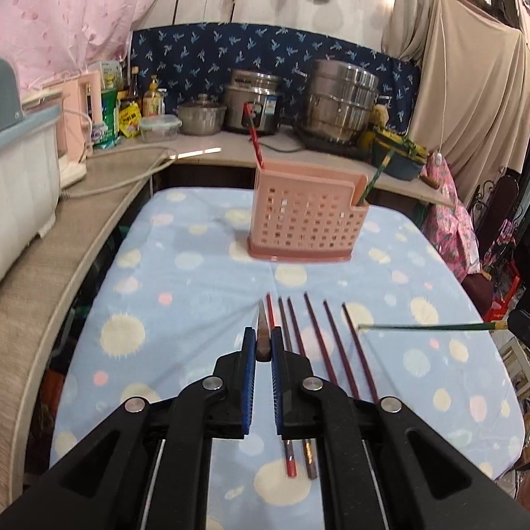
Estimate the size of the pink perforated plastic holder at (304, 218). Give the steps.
Actual size ≈ 16.0 cm
Edges: (303, 262), (315, 166)
Apparent size = √((315 - 303)² + (262 - 166)²) = 97 px
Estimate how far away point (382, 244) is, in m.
0.500
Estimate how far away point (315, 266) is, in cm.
41.3
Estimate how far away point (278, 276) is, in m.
0.386
